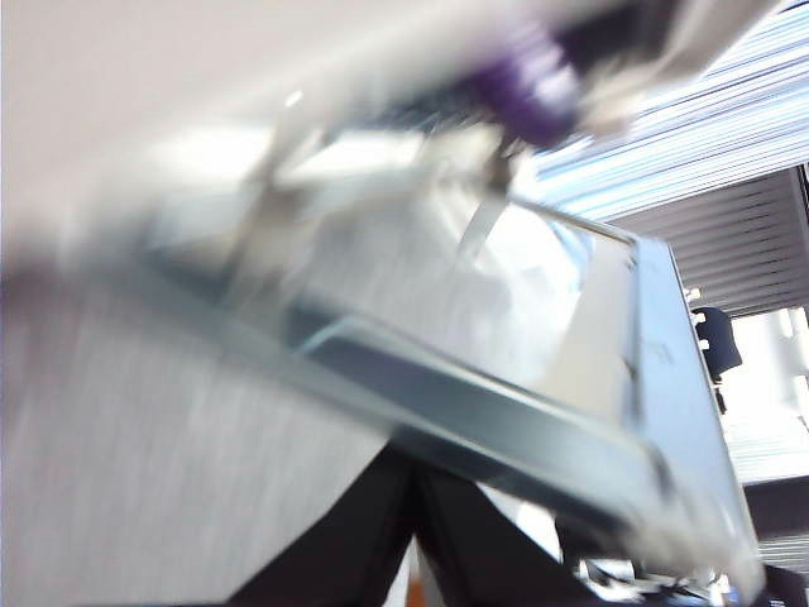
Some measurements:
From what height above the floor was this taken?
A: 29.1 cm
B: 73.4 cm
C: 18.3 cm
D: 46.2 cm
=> C
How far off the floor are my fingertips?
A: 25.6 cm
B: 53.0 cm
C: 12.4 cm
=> C
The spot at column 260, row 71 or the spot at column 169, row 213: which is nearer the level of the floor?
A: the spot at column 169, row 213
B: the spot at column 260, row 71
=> A
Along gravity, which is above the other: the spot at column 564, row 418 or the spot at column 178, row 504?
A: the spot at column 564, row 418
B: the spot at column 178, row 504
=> A
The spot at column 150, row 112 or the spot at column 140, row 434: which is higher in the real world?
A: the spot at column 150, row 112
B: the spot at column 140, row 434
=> A
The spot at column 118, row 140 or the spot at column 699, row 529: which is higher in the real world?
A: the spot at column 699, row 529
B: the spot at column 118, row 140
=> A
